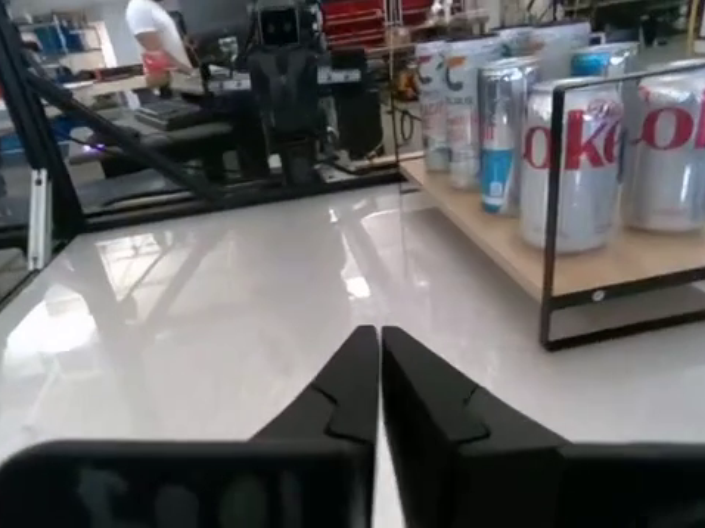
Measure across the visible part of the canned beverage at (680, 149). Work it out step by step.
True size ≈ 11.5 cm
Endpoints: (668, 230), (693, 71)
Size in the image = sqrt((693 - 668)^2 + (230 - 71)^2) = 161 px
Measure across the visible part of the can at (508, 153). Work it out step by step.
True size ≈ 13.8 cm
Endpoints: (508, 59), (508, 214)
Size in the image = 214 - 59 = 155 px
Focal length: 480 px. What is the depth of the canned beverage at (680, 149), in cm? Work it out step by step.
Distance = focal length * true size / size in the image = 480 * 11.5 / 161 = 34.3 cm
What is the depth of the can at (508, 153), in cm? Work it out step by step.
Distance = focal length * true size / size in the image = 480 * 13.8 / 155 = 42.7 cm
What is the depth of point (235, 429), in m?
0.306
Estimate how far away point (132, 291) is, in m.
0.504
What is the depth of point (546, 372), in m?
0.321
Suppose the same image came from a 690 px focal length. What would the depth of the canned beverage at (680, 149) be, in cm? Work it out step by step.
Distance = focal length * true size / size in the image = 690 * 11.5 / 161 = 49.3 cm
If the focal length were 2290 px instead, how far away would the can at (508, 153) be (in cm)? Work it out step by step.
Distance = focal length * true size / size in the image = 2290 * 13.8 / 155 = 203.9 cm
